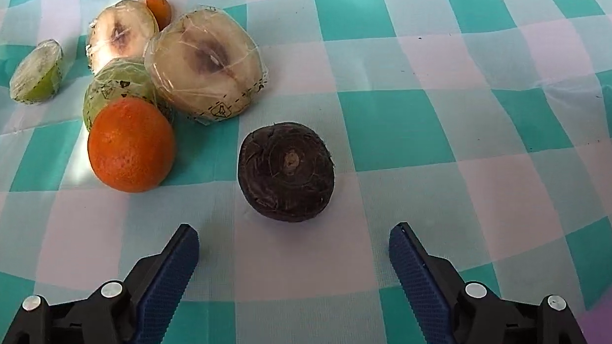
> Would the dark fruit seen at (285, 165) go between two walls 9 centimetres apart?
yep
